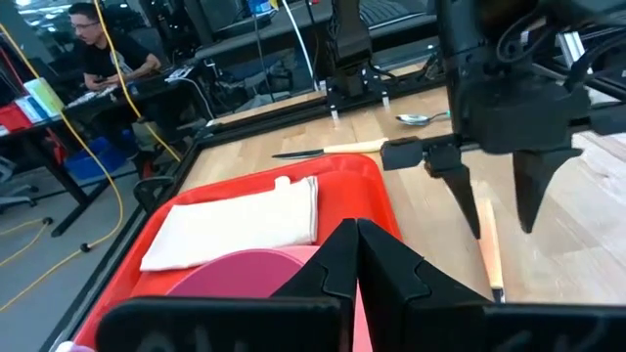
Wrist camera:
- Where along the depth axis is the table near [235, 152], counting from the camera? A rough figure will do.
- 66 centimetres.
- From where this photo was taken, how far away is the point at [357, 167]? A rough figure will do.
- 47 centimetres.
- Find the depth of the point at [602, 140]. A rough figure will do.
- 40 centimetres.
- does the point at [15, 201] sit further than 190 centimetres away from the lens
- Yes.
